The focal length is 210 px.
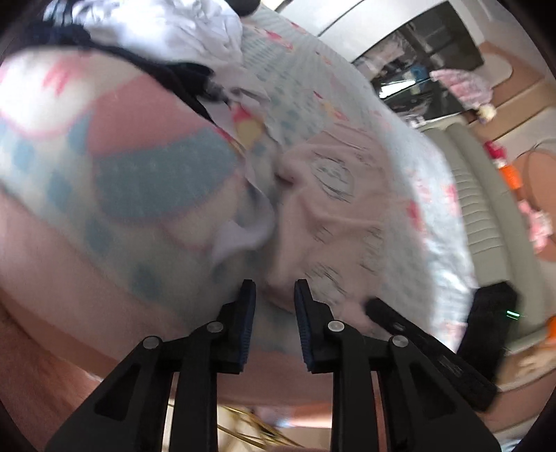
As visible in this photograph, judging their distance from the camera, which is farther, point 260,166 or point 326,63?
point 326,63

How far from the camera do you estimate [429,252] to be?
46.7cm

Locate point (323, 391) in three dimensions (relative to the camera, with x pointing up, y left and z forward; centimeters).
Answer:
(-12.3, -3.9, 12.6)

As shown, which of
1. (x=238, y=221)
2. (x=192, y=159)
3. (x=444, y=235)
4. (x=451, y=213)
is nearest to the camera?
(x=192, y=159)

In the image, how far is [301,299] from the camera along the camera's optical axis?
0.099 m

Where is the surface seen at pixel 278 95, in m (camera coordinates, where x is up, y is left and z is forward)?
(0.170, -0.007, 0.232)

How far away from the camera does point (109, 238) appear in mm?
66

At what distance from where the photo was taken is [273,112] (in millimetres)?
210

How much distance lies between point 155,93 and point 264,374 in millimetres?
168

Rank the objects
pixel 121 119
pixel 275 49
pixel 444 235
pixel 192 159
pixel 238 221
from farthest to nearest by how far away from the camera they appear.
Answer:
pixel 444 235, pixel 275 49, pixel 238 221, pixel 192 159, pixel 121 119

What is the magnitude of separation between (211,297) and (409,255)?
1.144 ft

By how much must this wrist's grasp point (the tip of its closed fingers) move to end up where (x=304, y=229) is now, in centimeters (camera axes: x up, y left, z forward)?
(3.5, -2.1, 1.0)

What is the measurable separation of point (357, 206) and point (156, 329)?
0.157 m

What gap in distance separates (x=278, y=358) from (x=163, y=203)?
10.9 centimetres

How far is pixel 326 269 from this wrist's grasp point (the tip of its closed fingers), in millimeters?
38

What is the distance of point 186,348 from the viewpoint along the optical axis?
0.216 feet

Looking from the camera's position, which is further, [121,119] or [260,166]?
[260,166]

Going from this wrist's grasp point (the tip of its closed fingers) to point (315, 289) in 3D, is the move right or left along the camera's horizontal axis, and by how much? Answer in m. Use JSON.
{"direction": "right", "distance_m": 0.028}

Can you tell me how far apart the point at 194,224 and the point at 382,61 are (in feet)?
7.311

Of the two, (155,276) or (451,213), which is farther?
(451,213)

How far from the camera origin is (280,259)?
128mm

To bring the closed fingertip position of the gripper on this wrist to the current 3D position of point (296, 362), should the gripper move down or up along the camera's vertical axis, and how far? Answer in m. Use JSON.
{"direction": "down", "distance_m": 0.053}

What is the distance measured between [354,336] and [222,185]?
0.091 meters

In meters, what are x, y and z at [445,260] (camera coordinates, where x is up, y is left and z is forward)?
(-0.091, -0.514, 0.481)

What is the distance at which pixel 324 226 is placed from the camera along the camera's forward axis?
0.479ft

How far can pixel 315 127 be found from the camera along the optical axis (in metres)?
0.265

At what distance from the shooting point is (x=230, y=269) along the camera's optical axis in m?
0.112
